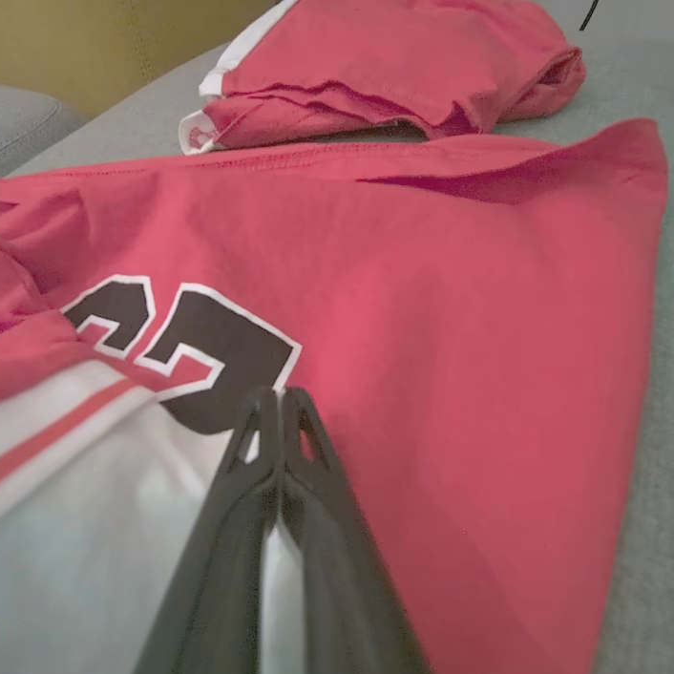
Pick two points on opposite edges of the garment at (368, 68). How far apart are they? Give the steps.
True span ≈ 18.6 cm
Endpoints: (204, 78), (580, 56)
Apparent span = sqrt((580 - 204)^2 + (78 - 56)^2) = 377 px
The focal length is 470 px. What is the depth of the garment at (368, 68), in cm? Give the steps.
Depth = focal length * true span / apparent span = 470 * 18.6 / 377 = 23.2 cm
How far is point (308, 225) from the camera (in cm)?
15.7
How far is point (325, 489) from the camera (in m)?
0.077
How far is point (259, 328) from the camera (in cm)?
14.0
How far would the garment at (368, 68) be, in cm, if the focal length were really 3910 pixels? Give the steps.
Depth = focal length * true span / apparent span = 3910 * 18.6 / 377 = 192.9 cm
